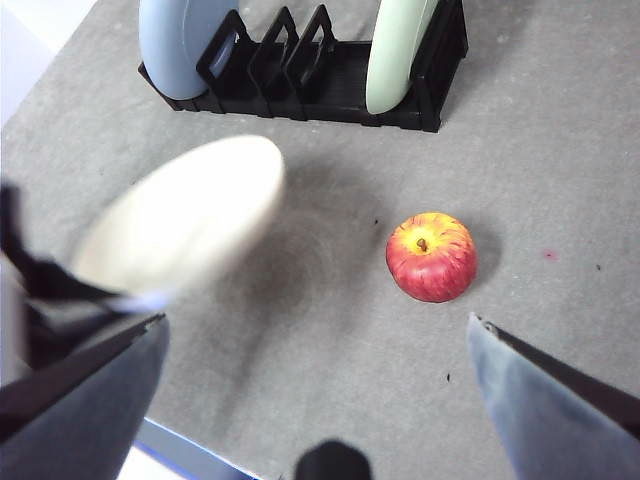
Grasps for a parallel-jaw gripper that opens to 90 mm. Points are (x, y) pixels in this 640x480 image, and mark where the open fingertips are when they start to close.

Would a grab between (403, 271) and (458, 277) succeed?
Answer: No

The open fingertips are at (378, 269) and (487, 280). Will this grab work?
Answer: Yes

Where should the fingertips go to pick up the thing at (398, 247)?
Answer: [[382, 280], [484, 242]]

